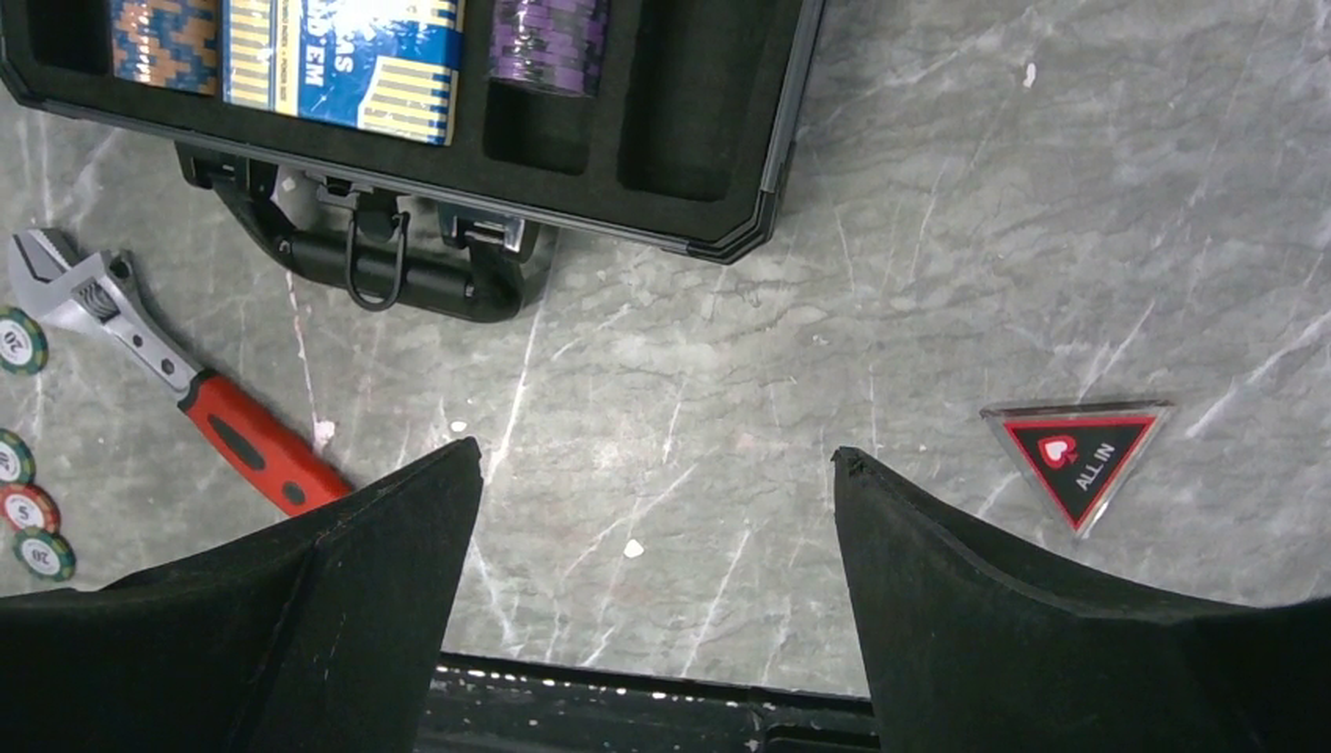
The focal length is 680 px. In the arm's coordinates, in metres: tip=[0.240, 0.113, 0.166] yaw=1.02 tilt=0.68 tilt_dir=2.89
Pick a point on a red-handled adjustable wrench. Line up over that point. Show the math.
Red-handled adjustable wrench: pixel (76, 294)
Going straight down, the gripper lands at: (750, 335)
Gap right in the image ≈ -0.350 m
Gap up in the image ≈ 0.012 m
Image right, in the arm's axes = (cos(yaw), sin(yaw)) = (cos(1.02), sin(1.02)) = (0.523, 0.852)
Image up, in the arm's axes = (-sin(yaw), cos(yaw)) = (-0.852, 0.523)
Move = gap right * image right + gap up * image up = -0.350 * (0.523, 0.852) + 0.012 * (-0.852, 0.523) = (-0.193, -0.292) m
New position = tip + move = (0.240, 0.113) + (-0.193, -0.292) = (0.047, -0.179) m
Length of the move = sqrt((-0.193)^2 + (-0.292)^2) = 0.350 m
Lined up before moving (within 0.02 m)? 0.350 >= 0.02, so no
